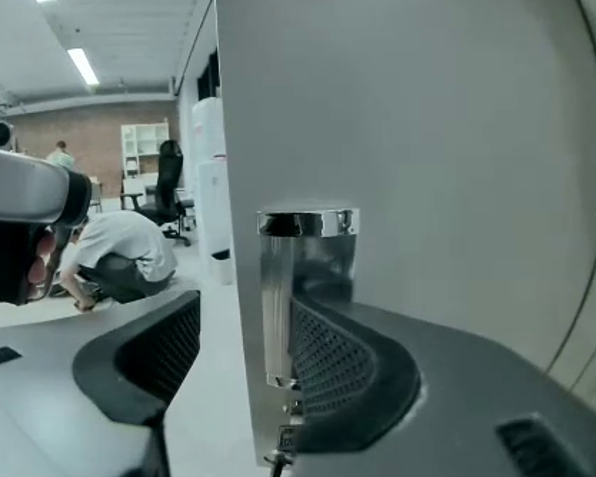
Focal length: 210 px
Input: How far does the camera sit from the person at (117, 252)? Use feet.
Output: Roughly 2.8 feet.
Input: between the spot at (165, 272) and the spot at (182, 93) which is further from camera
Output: The farther one is the spot at (182, 93).
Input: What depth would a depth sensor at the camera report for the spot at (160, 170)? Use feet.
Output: It's 5.7 feet away.
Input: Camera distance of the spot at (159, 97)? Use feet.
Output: Roughly 10.5 feet from the viewpoint.
